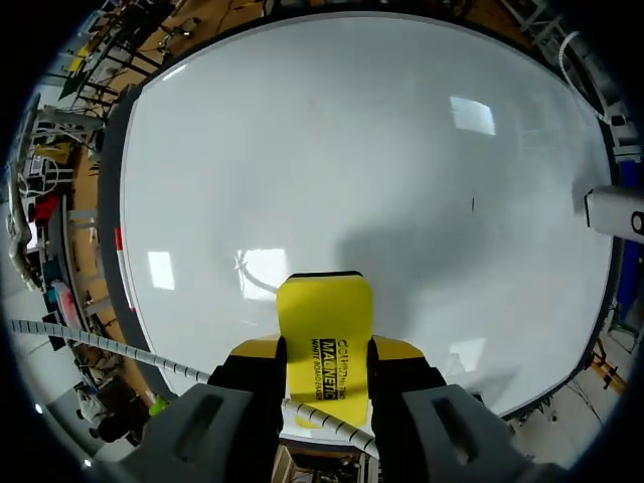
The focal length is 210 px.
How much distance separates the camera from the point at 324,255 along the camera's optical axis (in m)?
0.175

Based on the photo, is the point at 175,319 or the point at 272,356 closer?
the point at 272,356

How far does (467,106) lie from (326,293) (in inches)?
8.20

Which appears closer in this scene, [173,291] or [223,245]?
[223,245]

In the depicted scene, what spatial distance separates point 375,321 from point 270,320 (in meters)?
0.100

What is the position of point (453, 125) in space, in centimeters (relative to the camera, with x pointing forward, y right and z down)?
(14.2, 11.2, -10.8)

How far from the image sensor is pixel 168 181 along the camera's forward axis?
0.614 feet

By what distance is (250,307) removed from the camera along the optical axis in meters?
0.193

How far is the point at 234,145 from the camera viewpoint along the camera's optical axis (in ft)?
0.561

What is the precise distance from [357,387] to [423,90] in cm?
23.4

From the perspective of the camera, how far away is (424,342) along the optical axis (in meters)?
0.176

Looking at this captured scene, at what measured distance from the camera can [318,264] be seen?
0.177 metres

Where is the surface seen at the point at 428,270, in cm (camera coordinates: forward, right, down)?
(16.5, 8.6, 2.0)

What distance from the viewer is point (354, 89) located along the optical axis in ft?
0.489

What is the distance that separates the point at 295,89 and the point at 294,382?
0.745 feet

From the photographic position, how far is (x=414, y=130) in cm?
14.9

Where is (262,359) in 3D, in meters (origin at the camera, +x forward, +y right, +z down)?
(0.076, -0.027, 0.047)

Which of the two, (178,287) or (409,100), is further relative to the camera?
(178,287)

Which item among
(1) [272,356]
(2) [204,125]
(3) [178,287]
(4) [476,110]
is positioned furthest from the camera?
(3) [178,287]

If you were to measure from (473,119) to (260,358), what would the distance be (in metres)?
0.242

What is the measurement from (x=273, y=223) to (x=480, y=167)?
0.194 metres

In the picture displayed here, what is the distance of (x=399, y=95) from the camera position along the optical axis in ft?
0.474

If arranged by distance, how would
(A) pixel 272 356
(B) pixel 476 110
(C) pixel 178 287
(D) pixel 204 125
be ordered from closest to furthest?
1. (A) pixel 272 356
2. (B) pixel 476 110
3. (D) pixel 204 125
4. (C) pixel 178 287
